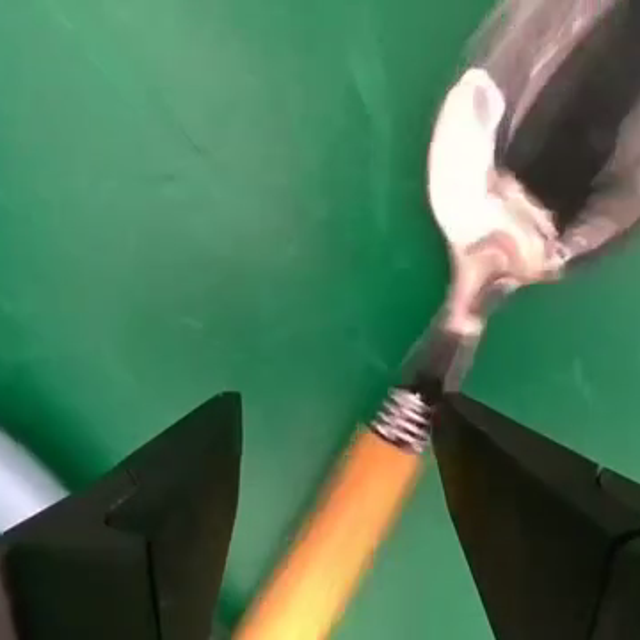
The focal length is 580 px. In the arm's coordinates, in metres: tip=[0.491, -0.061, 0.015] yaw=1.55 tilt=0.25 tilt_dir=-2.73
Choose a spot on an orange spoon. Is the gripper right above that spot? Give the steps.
Orange spoon: at (333, 536)
Where the gripper would land: (346, 416)
Gap right in the image ≈ -0.003 m
Gap up in the image ≈ -0.023 m
Image right, in the arm's axes = (cos(yaw), sin(yaw)) = (cos(1.55), sin(1.55)) = (0.021, 1.000)
Image up, in the arm's axes = (-sin(yaw), cos(yaw)) = (-1.000, 0.021)
Move = gap right × image right + gap up × image up = -0.003 × (0.021, 1.000) + (-0.023) × (-1.000, 0.021) = (0.023, -0.003) m
New position = tip + move = (0.491, -0.061) + (0.023, -0.003) = (0.514, -0.064) m
Length of the move = √(0.023² + (-0.003)²) = 0.023 m
Lined up (within 0.02 m)? 0.023 ≥ 0.02, so no
